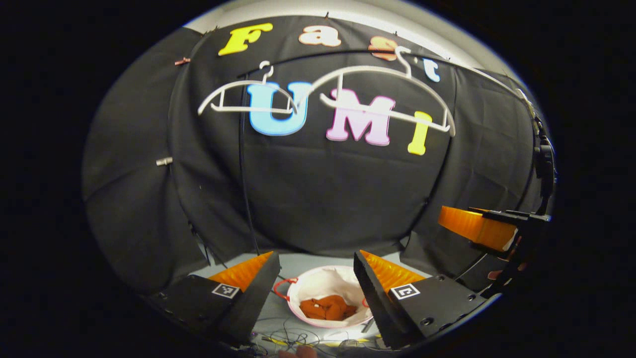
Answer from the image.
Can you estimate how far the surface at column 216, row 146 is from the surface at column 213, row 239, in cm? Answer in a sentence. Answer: From the surface at column 213, row 239 to the surface at column 216, row 146 it is 74.7 cm.
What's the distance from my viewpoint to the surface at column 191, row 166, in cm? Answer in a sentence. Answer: From the viewpoint of this photo, the surface at column 191, row 166 is 71.3 cm away.
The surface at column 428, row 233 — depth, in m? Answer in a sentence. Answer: Measured from the camera, the surface at column 428, row 233 is 1.002 m away.
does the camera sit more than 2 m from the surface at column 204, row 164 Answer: No.
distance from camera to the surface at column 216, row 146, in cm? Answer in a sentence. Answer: The surface at column 216, row 146 sits 72.3 cm from the camera.
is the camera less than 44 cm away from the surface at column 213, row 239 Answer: No.
